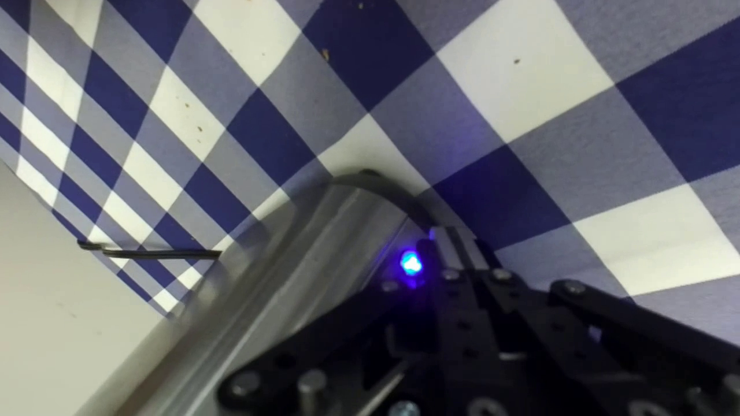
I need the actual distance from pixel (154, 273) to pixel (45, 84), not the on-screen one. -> 19.4 centimetres
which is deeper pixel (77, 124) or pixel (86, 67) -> Pixel (77, 124)
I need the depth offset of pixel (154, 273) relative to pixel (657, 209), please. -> 26.2 centimetres
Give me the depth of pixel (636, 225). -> 16.8 centimetres
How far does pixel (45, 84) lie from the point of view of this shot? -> 30.4 centimetres
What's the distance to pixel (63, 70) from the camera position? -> 28.3 centimetres
